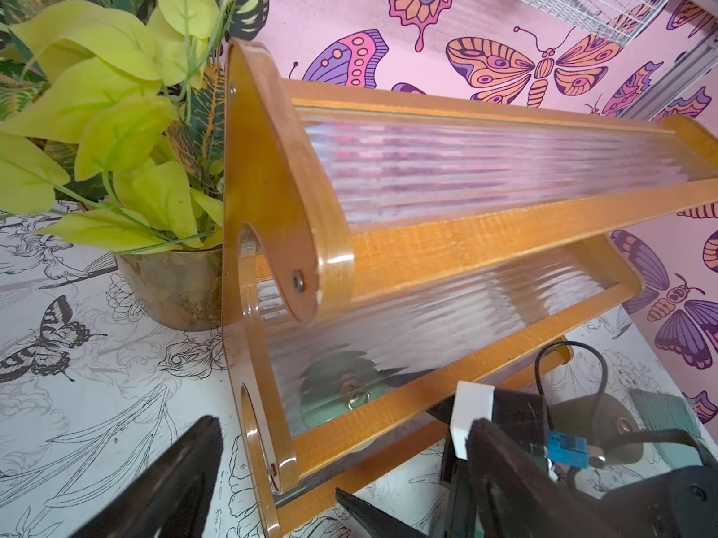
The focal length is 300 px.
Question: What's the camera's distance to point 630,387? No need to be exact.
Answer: 545 mm

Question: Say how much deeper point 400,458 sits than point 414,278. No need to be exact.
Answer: 230 mm

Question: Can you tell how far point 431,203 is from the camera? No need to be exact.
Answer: 139 mm

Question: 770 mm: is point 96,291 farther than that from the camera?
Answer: no

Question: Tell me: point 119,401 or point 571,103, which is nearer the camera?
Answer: point 119,401

